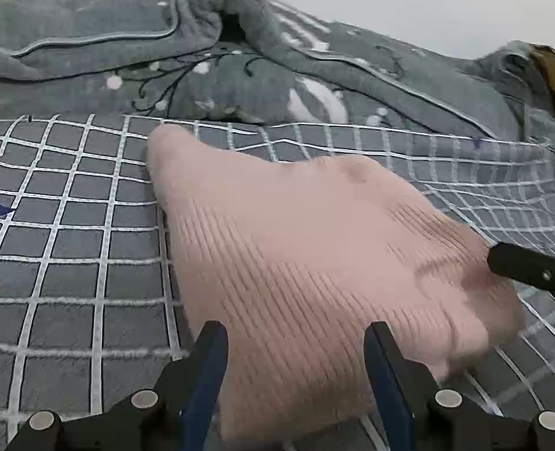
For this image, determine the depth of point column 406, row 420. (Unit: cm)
Somewhere near 7.0 centimetres.

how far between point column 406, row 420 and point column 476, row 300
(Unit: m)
That's roughly 0.139 metres.

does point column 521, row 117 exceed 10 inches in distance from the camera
yes

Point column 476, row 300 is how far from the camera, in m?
0.180 metres, roughly.

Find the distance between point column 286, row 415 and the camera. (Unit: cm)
About 12.4 centimetres from the camera.

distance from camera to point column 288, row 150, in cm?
Maybe 41.1 centimetres.

